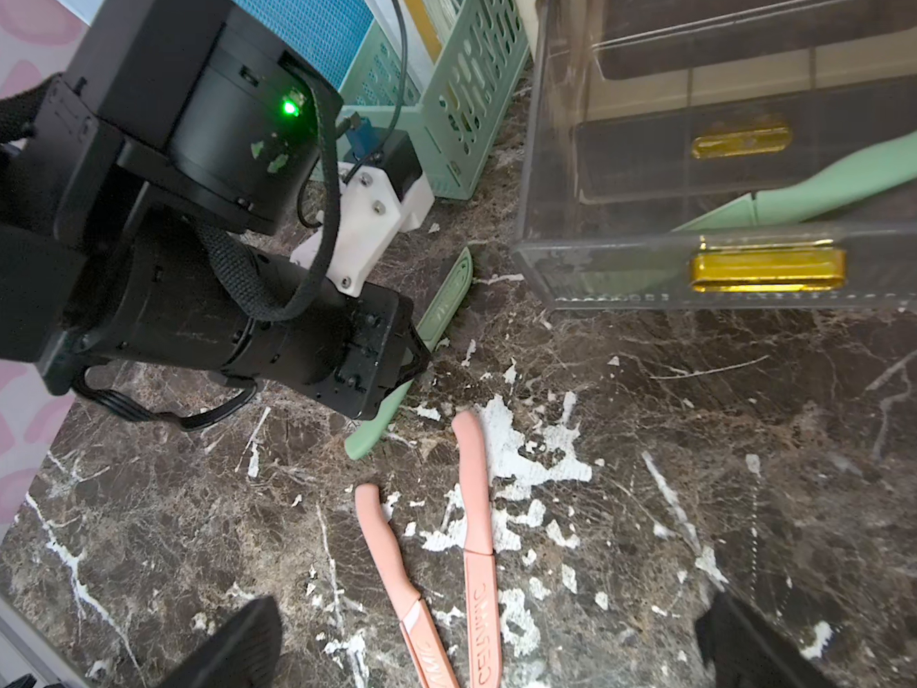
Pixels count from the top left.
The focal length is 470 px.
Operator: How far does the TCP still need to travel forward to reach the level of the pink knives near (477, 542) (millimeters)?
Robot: 153 mm
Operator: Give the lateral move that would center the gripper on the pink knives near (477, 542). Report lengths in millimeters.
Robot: Left: 10 mm
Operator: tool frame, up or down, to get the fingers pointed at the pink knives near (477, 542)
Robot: Down
